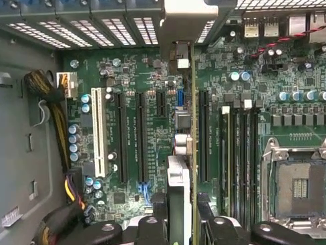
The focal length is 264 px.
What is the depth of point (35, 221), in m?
0.213
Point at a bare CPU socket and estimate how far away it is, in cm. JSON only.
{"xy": [299, 186], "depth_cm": 26.2}
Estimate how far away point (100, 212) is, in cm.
27.2
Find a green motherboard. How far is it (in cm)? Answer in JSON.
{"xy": [299, 70], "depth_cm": 25.4}
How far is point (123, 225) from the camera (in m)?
0.268
